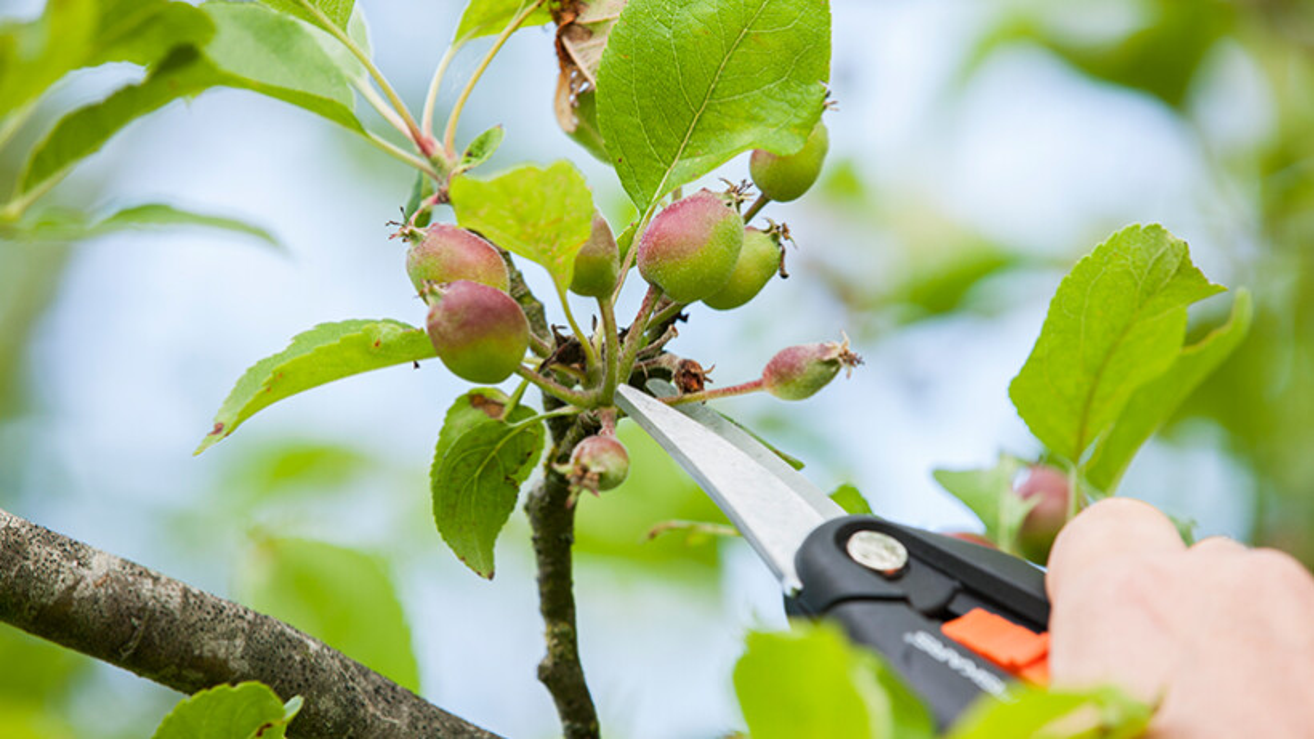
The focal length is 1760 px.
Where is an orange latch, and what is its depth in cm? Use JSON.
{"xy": [1003, 643], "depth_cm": 31.3}
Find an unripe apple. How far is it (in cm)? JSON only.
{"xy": [691, 247], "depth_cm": 34.7}
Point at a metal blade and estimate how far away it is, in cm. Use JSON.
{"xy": [736, 483], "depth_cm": 35.2}
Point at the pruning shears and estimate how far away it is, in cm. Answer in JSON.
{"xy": [866, 565], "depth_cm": 32.7}
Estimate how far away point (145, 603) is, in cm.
33.1
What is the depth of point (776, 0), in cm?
34.4
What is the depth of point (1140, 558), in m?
0.312
